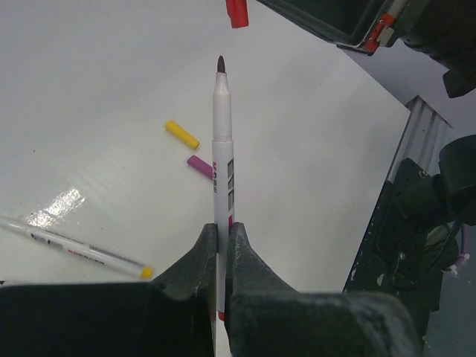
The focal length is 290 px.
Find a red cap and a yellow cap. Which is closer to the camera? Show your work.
Red cap: pixel (236, 15), depth ≈ 17.2 cm
Yellow cap: pixel (172, 126), depth ≈ 31.7 cm
Depths: 17.2 < 31.7
Answer: red cap
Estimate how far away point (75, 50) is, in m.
0.319
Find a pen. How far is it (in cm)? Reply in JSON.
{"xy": [222, 143], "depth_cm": 12.7}
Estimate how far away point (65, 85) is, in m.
0.296
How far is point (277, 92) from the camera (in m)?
0.425
